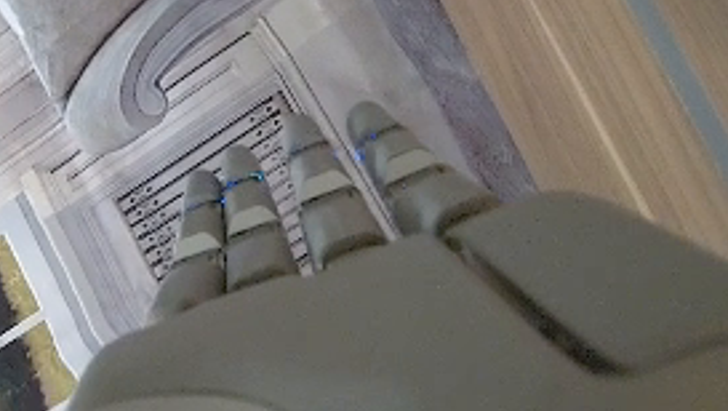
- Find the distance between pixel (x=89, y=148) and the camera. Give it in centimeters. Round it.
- Somewhere near 53 centimeters.
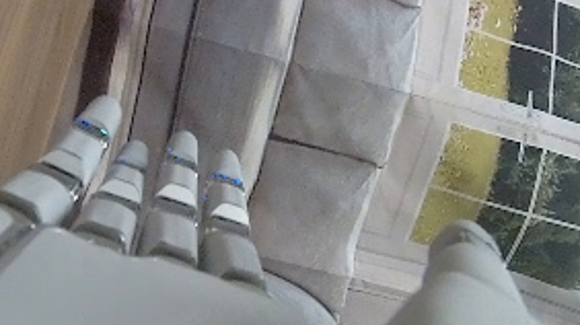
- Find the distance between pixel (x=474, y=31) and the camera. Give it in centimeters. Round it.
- Somewhere near 60 centimeters.
